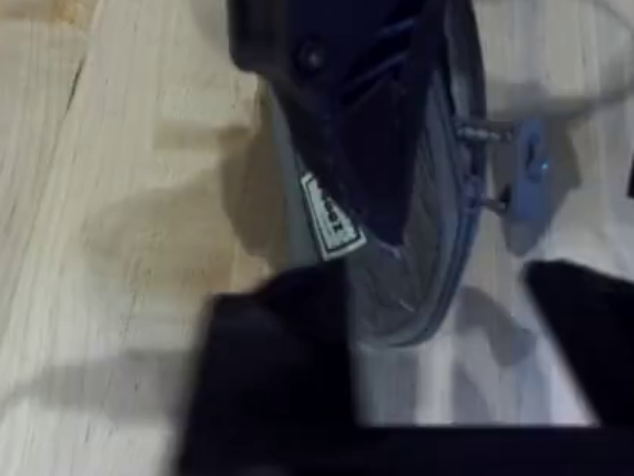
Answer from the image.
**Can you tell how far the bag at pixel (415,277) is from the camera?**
20.2 centimeters

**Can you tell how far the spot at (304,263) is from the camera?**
24.4 centimeters

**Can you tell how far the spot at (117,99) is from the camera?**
27.8 centimeters

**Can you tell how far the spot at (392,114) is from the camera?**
12.5 centimeters

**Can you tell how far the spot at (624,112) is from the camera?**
31.3 centimeters

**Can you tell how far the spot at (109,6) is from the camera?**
29.4 centimeters

